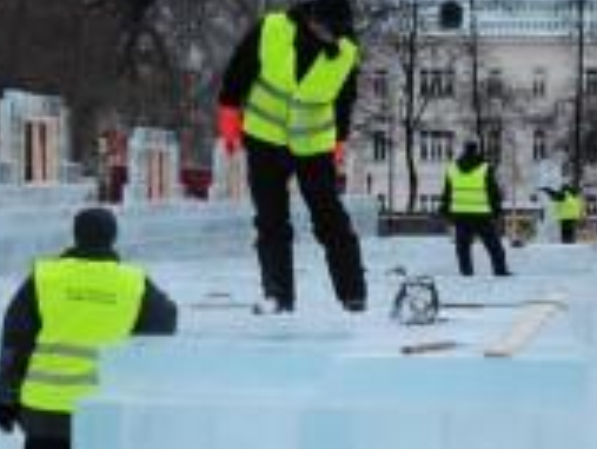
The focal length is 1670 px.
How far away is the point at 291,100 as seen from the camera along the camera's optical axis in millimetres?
7439

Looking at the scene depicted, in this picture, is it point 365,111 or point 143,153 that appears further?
point 365,111

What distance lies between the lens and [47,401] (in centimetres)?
599

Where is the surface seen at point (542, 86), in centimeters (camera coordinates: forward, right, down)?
(6642, 965, -544)

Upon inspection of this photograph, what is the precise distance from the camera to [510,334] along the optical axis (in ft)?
24.0

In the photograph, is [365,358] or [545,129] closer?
[365,358]

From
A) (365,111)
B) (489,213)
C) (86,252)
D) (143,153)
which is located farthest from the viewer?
(365,111)

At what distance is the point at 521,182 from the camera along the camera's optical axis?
63733mm

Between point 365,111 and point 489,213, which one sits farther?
point 365,111

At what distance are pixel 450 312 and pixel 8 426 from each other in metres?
3.06

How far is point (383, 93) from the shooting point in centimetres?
5445

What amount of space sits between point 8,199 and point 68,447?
502 inches

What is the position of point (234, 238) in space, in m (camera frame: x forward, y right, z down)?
(26.09, -0.99, 0.23)

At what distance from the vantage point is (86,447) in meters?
5.65

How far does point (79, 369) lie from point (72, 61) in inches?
1029

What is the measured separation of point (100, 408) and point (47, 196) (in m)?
14.7

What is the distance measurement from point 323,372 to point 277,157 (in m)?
1.72

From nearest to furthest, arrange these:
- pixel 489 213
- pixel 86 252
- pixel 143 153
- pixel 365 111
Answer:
pixel 86 252, pixel 489 213, pixel 143 153, pixel 365 111

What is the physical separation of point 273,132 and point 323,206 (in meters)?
0.43

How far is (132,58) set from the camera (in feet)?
109

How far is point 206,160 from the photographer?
40.2 m

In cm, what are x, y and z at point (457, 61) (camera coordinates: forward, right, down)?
(6345, 600, -611)

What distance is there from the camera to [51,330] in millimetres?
6025
